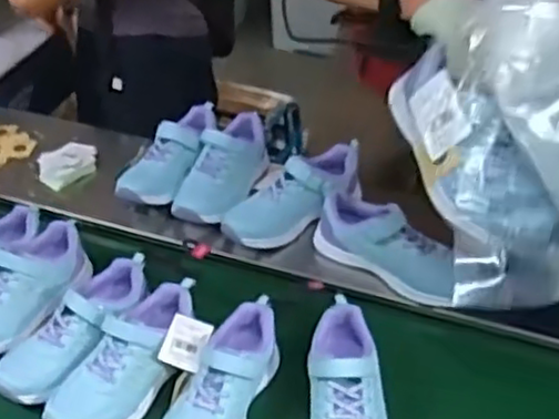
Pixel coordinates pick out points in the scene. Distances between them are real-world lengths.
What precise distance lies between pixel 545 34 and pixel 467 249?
21.3 cm

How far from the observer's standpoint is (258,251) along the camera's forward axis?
3.470ft

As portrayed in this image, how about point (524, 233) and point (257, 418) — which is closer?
point (524, 233)

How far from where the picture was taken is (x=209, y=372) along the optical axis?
813mm

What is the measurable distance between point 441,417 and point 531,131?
0.347 metres

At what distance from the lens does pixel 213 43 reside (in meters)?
1.413

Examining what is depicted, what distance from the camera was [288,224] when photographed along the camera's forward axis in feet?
3.489

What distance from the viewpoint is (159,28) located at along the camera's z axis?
130.2 centimetres

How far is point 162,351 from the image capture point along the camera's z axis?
83.7cm

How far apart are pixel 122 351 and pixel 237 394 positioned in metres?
0.144

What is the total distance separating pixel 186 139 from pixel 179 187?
0.085 meters

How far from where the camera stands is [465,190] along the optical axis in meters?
0.704

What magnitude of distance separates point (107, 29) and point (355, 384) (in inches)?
32.65

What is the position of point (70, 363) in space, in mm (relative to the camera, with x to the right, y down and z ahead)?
(-244, 179, 835)

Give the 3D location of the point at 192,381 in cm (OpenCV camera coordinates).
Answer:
(-9.8, 19.5, 82.0)

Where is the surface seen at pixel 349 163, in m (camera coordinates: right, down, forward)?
(0.100, -0.065, 1.119)

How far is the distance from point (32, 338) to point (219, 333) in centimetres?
22.5

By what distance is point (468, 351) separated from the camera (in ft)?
3.166

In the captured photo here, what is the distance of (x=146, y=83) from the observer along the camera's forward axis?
132.8cm
